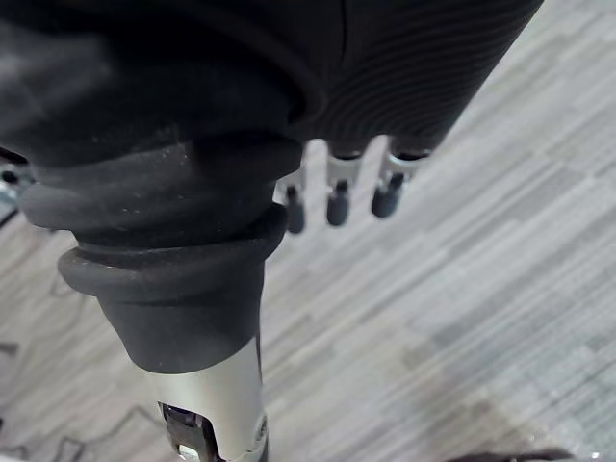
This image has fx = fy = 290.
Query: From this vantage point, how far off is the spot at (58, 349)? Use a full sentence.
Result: The distance between the lens and the spot at (58, 349) is 108.2 centimetres.
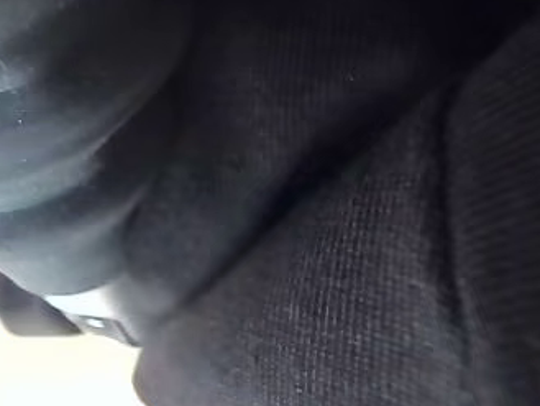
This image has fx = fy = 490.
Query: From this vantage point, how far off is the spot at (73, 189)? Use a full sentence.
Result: The distance between the lens and the spot at (73, 189) is 6.3 centimetres.
